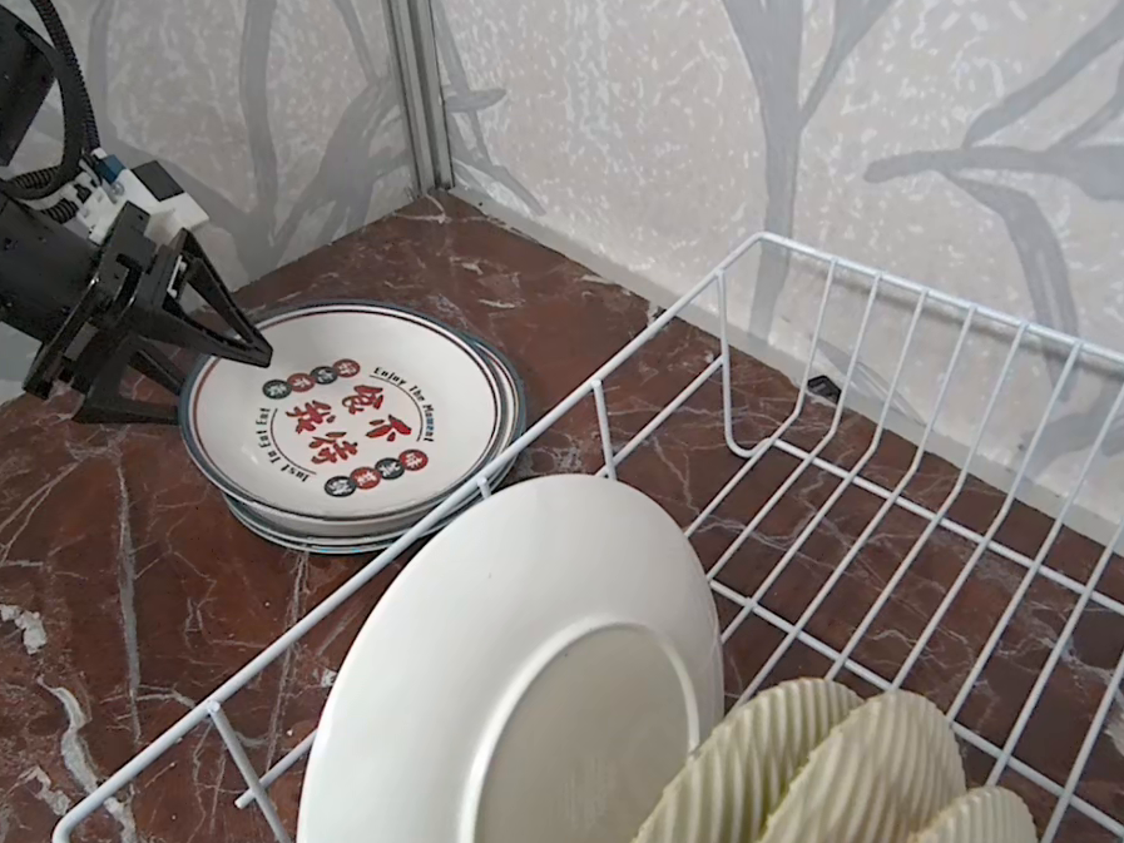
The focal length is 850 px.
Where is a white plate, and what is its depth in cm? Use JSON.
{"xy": [337, 439], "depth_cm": 54.9}
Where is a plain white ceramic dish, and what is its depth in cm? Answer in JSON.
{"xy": [521, 704], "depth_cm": 26.8}
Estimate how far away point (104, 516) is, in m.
0.548
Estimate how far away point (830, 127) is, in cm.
53.1
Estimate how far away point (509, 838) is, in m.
0.269
